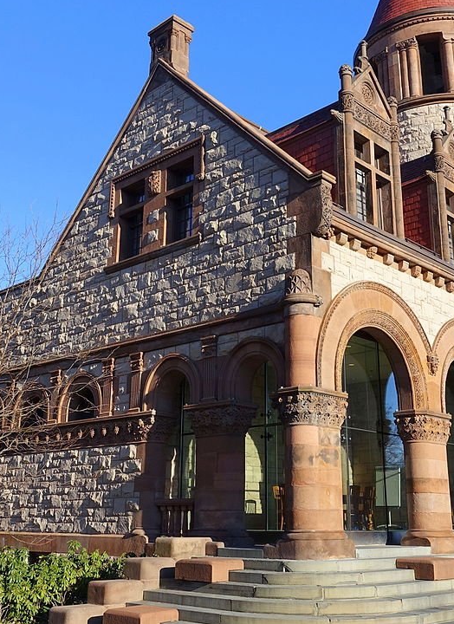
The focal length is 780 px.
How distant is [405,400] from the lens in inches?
632

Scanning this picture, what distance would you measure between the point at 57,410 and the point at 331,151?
9.23 meters

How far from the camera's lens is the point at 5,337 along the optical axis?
737 inches

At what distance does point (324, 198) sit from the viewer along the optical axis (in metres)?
14.0

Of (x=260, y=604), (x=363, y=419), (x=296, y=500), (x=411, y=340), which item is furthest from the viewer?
(x=363, y=419)

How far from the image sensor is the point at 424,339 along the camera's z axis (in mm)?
16483

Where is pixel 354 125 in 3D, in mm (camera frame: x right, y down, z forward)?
(2768, -4041, 16586)

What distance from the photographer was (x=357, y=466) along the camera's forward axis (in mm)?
18741

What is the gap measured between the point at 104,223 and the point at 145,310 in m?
3.56

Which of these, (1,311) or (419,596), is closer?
(419,596)

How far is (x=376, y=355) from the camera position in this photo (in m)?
19.1

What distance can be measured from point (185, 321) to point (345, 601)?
7162mm

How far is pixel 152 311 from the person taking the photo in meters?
17.5

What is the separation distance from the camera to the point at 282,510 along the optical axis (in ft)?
58.5

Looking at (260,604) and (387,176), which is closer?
(260,604)

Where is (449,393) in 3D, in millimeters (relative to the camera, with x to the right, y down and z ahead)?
(5821, 2132, 20499)

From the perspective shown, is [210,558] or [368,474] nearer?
[210,558]

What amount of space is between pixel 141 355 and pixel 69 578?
5221 mm

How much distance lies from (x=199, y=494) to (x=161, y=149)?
8377 mm

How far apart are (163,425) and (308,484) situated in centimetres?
474

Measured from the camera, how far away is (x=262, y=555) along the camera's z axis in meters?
13.1

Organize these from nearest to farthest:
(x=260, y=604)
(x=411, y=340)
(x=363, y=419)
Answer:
1. (x=260, y=604)
2. (x=411, y=340)
3. (x=363, y=419)

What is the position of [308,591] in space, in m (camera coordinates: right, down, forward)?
(1.15, 3.91, 11.23)
